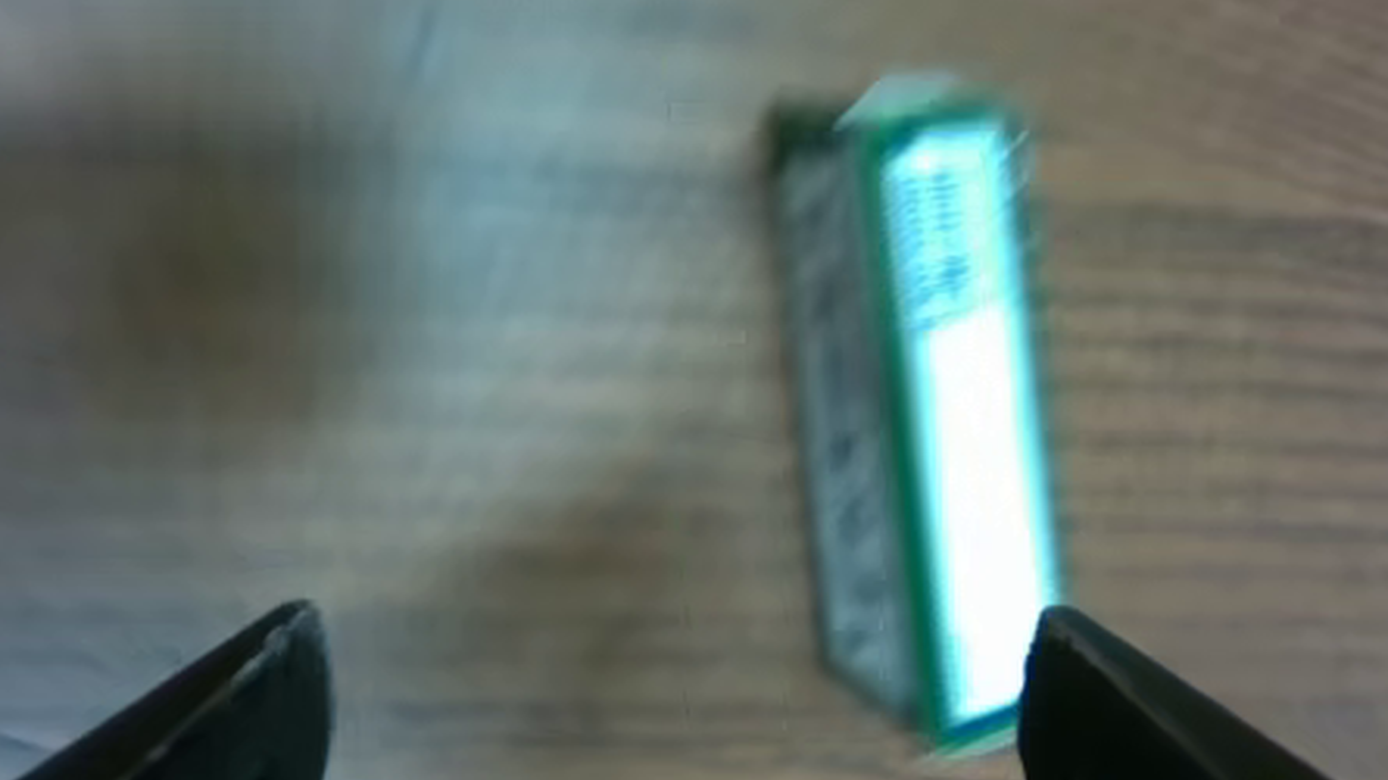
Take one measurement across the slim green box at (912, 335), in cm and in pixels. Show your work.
Real span ≈ 11.1 cm
Edge pixels: (891, 79), (948, 751)
Span in pixels = √((948 − 891)² + (751 − 79)²) = 674 px
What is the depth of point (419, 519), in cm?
15.8
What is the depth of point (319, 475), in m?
0.15
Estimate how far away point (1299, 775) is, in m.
0.06
